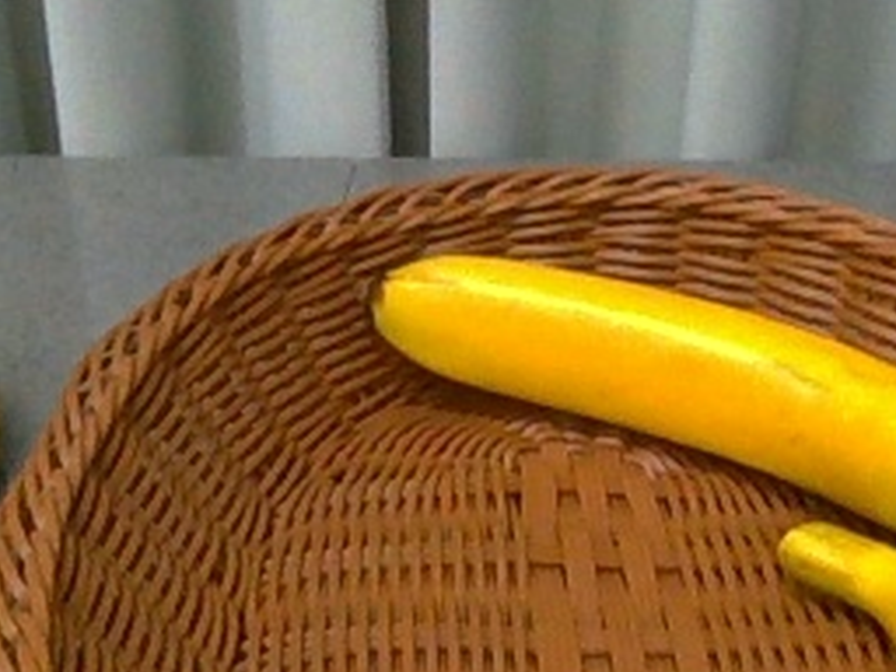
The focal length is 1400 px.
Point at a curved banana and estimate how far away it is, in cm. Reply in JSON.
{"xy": [754, 390], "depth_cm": 36.2}
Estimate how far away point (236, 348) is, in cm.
37.9
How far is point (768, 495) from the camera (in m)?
0.375
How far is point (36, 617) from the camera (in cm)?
25.3
